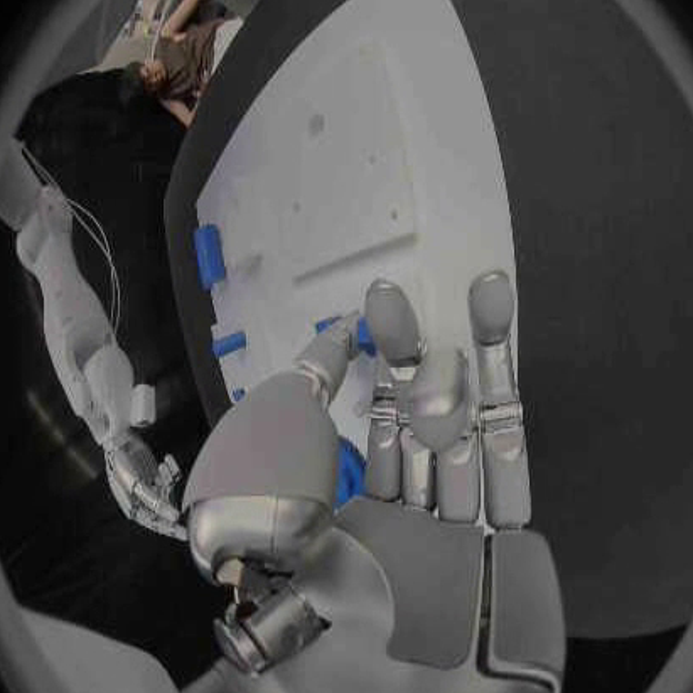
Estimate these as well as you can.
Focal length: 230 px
I want the one farther from the camera, the surface at column 526, row 365 or the surface at column 510, row 145. Answer: surface at column 526, row 365
Say the depth of the surface at column 552, row 250. Measure in inches. Answer: 2.9
the depth at the surface at column 277, row 184? Measure in inches. Answer: 6.7
I want to know how far the surface at column 427, row 154 is from the camera. Measure in inches. Answer: 3.8
is the surface at column 435, row 157 more distant from the lens than the surface at column 299, row 287 Answer: no
Any idea how far the surface at column 299, row 287 is from the surface at column 526, row 365? Measure in inches. Answer: 6.5
How far apart, point to point, are the surface at column 277, row 184 and the surface at column 552, row 250? Measure in inches. Answer: 7.6
